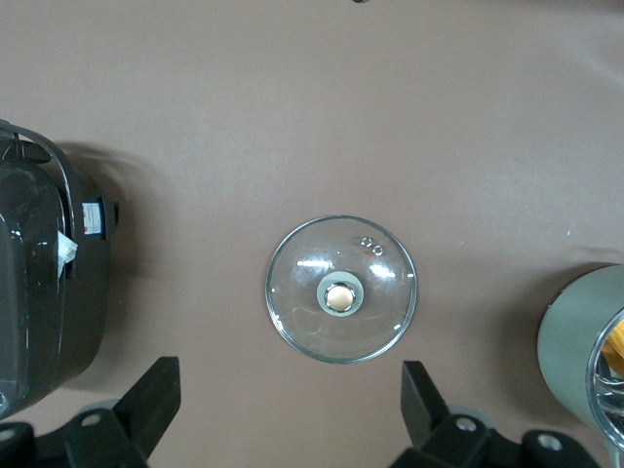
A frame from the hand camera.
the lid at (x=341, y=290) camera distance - 21.8 inches.
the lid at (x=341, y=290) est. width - 9.5 inches.
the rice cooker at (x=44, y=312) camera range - 18.4 inches.
